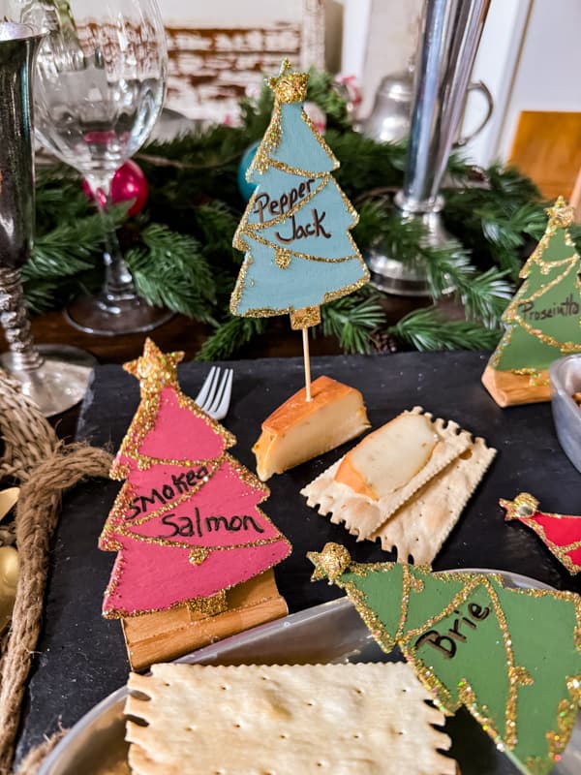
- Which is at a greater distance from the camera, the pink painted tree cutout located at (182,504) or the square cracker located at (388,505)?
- The farther one is the square cracker.
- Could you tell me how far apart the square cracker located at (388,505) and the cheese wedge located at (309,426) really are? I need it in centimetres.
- ~4 cm
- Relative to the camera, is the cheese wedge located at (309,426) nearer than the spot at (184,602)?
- Nope
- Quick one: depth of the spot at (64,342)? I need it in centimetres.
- It's 43 cm away.
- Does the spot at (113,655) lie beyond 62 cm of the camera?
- Nope
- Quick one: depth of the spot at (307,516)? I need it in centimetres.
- About 33 cm from the camera.
